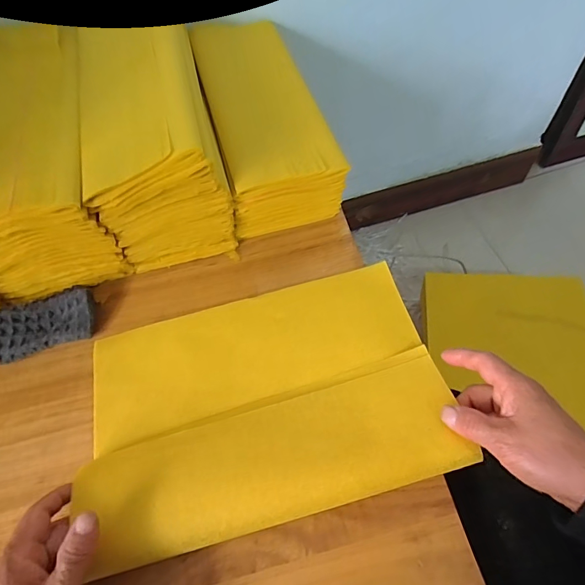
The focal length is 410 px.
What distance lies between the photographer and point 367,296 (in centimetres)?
41.9

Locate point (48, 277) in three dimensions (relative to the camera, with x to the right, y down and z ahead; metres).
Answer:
(-0.258, -0.016, 0.435)

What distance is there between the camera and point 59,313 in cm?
43.2

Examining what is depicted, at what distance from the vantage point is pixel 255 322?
41.8 centimetres

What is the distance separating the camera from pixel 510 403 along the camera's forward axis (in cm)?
30.6

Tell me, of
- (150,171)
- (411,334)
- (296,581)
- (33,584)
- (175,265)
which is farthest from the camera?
(175,265)

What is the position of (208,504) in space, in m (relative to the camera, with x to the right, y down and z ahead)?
(-0.064, 0.162, 0.314)

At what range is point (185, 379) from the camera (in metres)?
0.395

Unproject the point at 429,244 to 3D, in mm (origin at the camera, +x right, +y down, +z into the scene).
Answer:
(333, -117, 997)

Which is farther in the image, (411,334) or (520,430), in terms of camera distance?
(411,334)

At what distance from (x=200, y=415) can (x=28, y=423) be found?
0.554 feet

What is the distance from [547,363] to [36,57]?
0.901 m

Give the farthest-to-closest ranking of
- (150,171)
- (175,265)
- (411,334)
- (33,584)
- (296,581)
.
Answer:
(175,265), (411,334), (150,171), (296,581), (33,584)

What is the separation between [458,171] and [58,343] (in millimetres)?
956

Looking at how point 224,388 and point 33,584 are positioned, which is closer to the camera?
point 33,584

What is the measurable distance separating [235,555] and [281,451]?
3.38 inches

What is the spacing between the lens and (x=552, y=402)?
295mm

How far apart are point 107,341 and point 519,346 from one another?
713 millimetres

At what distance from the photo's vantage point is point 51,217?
0.370 meters

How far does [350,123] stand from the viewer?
2.866ft

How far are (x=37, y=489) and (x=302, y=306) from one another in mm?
287

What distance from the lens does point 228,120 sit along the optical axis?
449 mm

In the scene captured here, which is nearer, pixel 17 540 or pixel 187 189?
pixel 17 540
